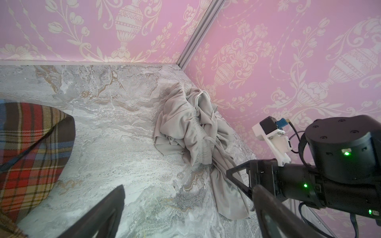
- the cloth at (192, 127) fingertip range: 22.9 centimetres
